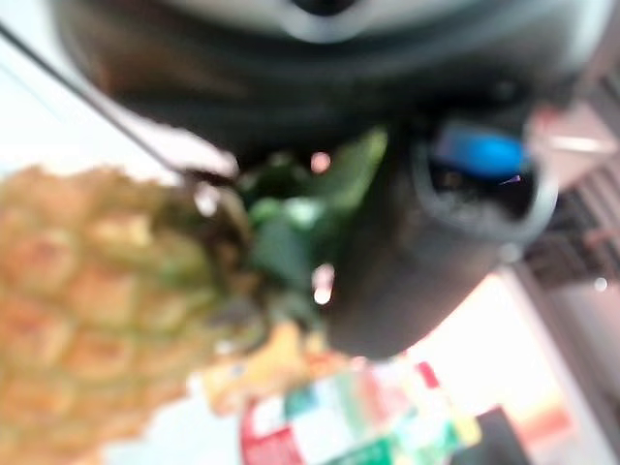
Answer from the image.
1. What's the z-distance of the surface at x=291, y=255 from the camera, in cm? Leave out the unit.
10.6
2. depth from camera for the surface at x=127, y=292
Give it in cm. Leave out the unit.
10.1
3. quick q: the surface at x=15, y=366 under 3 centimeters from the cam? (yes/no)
no
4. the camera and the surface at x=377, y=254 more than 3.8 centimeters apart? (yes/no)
yes
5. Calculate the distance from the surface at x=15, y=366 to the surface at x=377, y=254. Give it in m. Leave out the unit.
0.098
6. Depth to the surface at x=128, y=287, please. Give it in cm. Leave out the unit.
10.1
